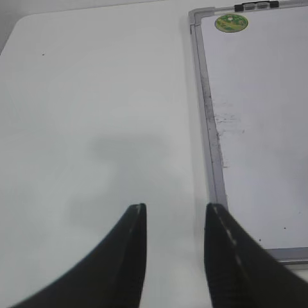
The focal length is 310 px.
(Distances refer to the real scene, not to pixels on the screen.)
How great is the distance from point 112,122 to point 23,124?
0.130 m

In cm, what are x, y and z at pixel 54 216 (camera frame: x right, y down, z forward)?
(-11.3, 7.1, 36.9)

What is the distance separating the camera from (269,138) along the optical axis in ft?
1.248

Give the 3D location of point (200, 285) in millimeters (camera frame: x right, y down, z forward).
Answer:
(44, 124, 302)

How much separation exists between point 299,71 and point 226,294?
43.1 centimetres

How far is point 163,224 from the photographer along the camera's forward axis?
1.126 ft

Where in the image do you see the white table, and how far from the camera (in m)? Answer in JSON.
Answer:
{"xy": [80, 115], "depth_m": 0.460}

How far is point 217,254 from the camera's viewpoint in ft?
0.309

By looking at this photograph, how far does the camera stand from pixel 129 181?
38.2 cm

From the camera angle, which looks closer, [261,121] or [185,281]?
[185,281]

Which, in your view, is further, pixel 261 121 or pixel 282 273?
pixel 261 121

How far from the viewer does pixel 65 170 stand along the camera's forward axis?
40.5cm

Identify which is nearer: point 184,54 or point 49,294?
point 49,294

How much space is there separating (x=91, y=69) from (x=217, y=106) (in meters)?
0.224

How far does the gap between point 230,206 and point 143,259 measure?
0.801 ft

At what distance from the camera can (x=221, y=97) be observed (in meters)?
0.433

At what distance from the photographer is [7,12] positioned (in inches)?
25.20

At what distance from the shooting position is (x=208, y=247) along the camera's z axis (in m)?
0.108
